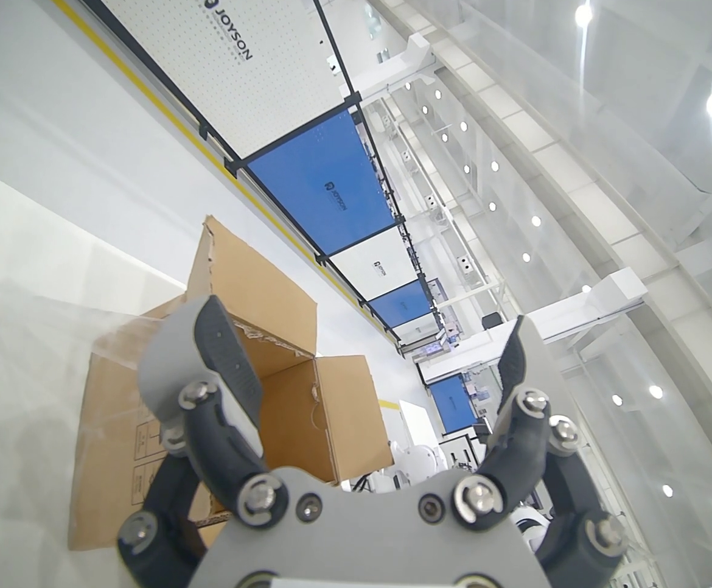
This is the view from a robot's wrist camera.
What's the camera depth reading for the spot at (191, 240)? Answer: Around 1.65 meters
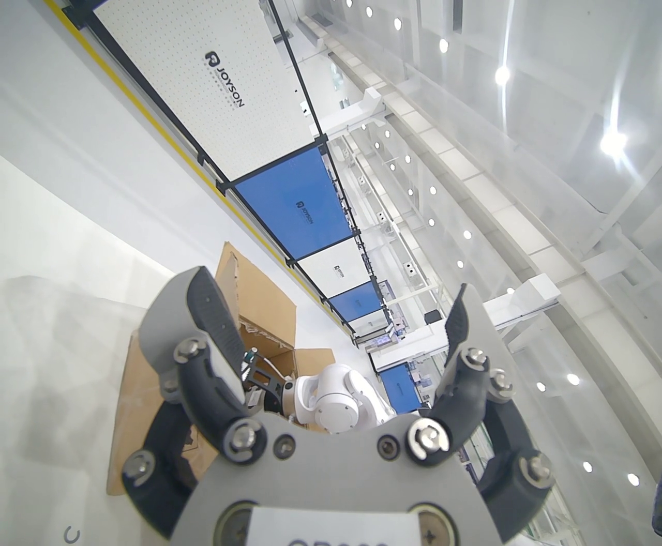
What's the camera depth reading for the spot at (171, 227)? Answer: Around 1.57 meters
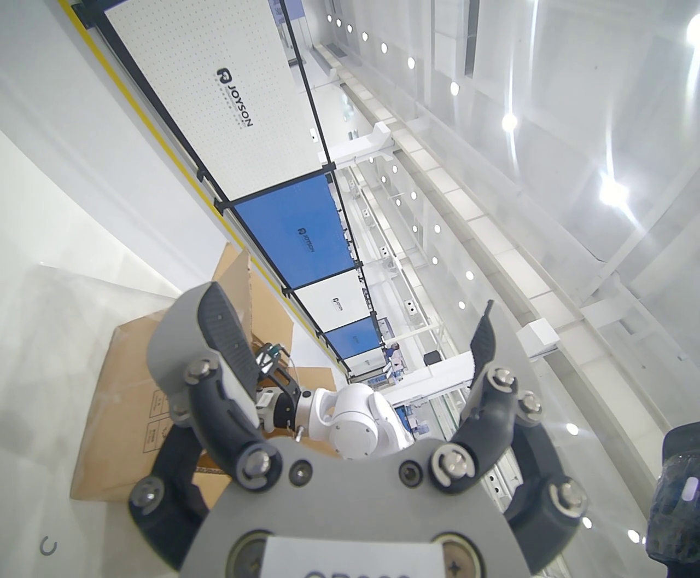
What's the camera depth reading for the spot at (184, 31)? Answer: Around 1.53 meters
